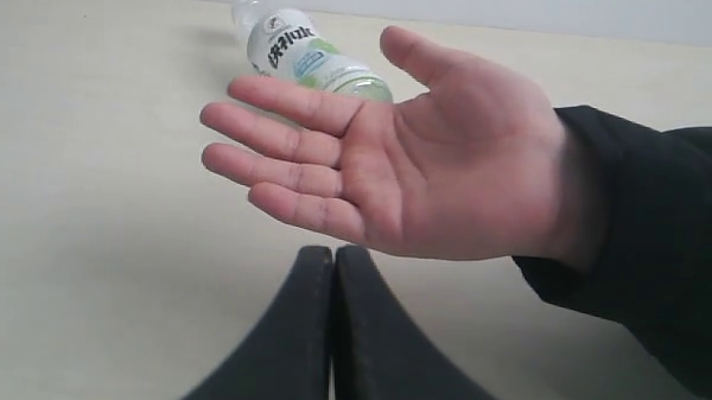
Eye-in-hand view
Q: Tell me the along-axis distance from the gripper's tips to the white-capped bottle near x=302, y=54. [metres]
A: 0.319
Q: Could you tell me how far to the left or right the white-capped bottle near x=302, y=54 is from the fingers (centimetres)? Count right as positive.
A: -1.9
